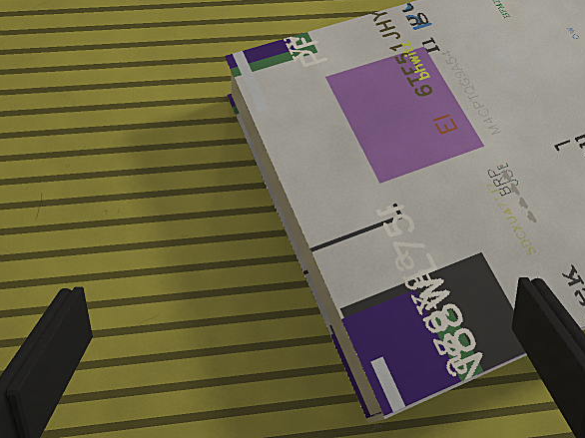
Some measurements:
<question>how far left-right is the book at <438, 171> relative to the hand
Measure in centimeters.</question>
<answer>right by 6.0</answer>
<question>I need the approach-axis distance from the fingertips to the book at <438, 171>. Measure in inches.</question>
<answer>4.9</answer>
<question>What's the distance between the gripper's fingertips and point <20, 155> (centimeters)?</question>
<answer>19.9</answer>
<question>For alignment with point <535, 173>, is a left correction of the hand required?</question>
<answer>No</answer>
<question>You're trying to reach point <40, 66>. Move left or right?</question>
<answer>left</answer>
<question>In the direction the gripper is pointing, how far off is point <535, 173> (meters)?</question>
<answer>0.128</answer>
